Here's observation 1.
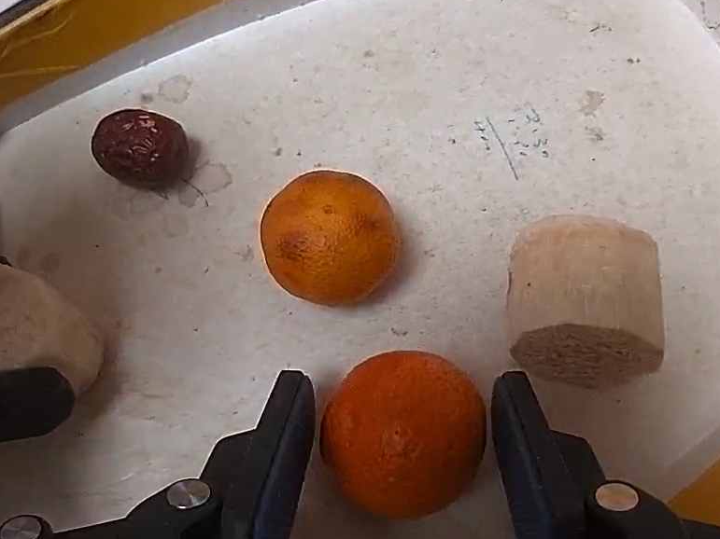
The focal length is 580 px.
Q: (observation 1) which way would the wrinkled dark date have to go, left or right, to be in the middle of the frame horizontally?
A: Right
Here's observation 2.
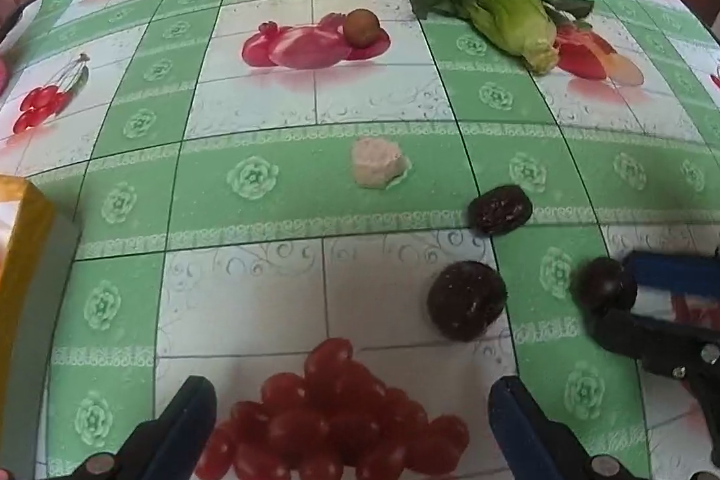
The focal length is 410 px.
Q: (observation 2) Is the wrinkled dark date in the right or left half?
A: Right
